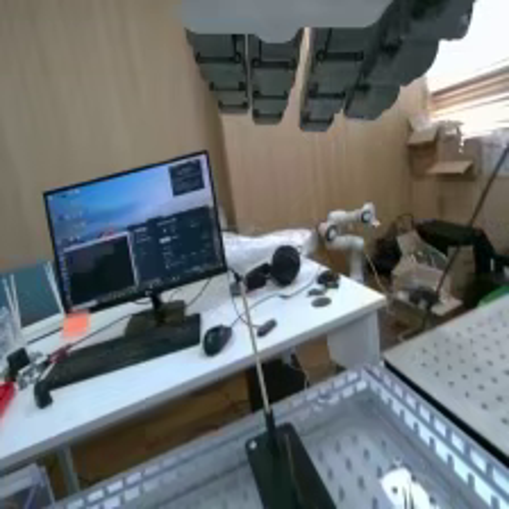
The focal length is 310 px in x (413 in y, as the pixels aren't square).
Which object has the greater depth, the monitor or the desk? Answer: monitor
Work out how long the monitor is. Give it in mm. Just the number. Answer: 520
